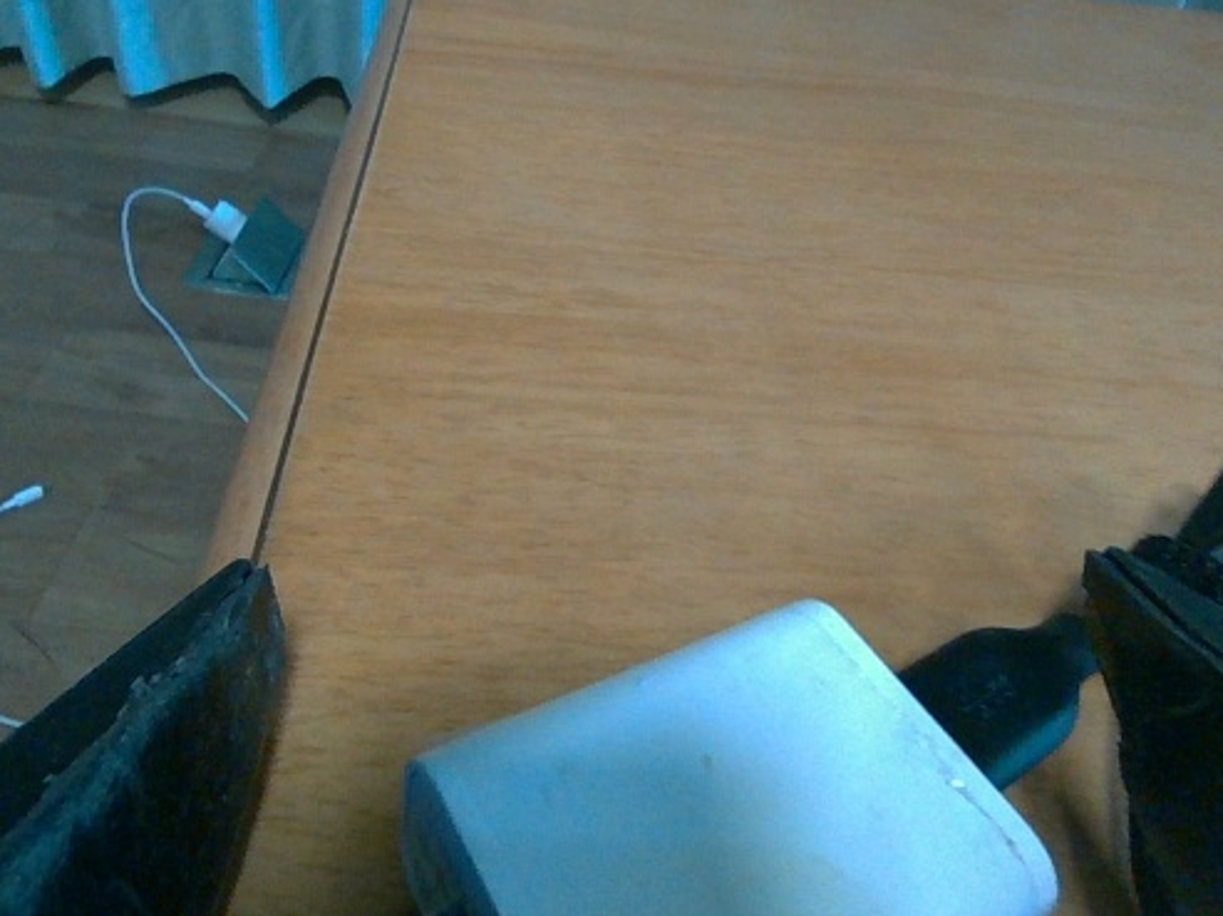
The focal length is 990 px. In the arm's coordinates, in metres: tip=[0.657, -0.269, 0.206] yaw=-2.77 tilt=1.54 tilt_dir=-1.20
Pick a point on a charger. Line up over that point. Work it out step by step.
Charger: pixel (725, 820)
Spot straight below the gripper: (659, 633)
Error right in the picture ≈ 0.005 m
Error up in the picture ≈ -0.021 m
Picture right, in the arm's axes = (cos(yaw), sin(yaw)) = (cos(-2.77), sin(-2.77)) = (-0.932, -0.363)
Picture up, in the arm's axes = (-sin(yaw), cos(yaw)) = (0.363, -0.932)
Move = error right × picture right + error up × picture up = 0.005 × (-0.932, -0.363) + (-0.021) × (0.363, -0.932) = (-0.012, 0.018) m
New position = tip + move = (0.657, -0.269) + (-0.012, 0.018) = (0.645, -0.251) m
Length of the move = √((-0.012)² + 0.018²) = 0.022 m
Lined up before moving (within 0.02 m)? 0.022 ≥ 0.02, so no
